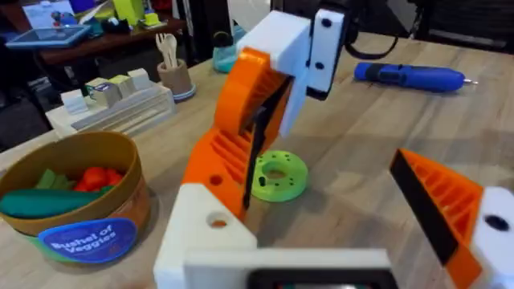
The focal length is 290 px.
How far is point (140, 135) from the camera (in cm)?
52.4
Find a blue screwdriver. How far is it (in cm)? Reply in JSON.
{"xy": [439, 79], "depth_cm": 56.4}
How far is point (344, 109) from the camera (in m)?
0.56
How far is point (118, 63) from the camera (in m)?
3.17
